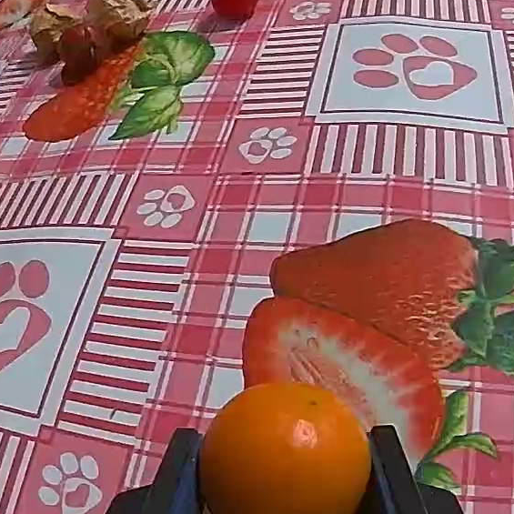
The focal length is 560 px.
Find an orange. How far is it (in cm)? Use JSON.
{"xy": [286, 455], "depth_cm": 9.9}
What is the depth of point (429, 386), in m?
0.133
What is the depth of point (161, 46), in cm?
24.0
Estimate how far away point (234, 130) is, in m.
0.196
